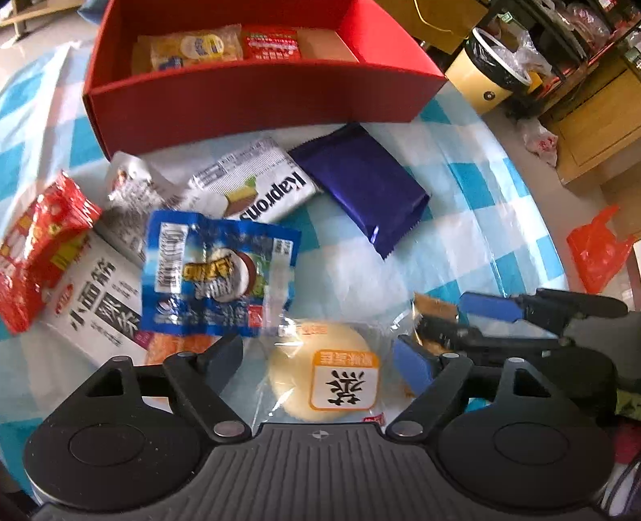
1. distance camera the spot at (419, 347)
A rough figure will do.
The depth is 5 inches.
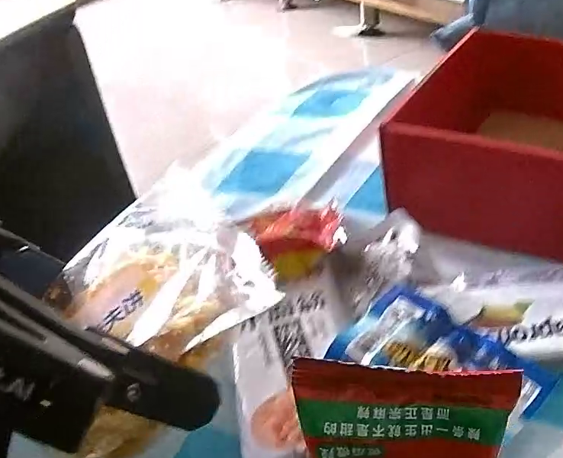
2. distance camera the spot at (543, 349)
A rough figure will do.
The depth is 9 inches.
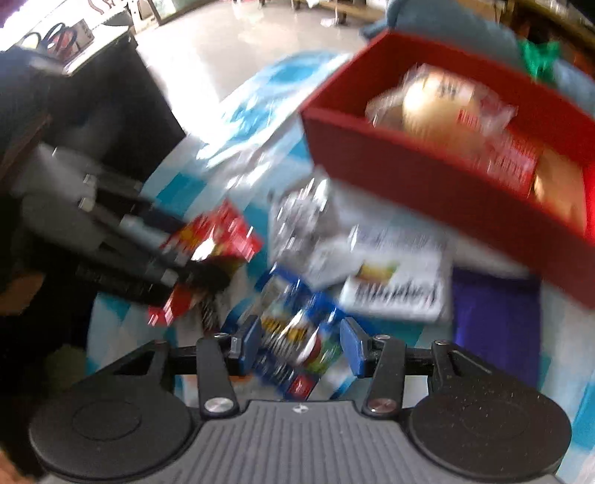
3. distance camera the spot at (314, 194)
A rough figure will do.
The depth is 8 inches.
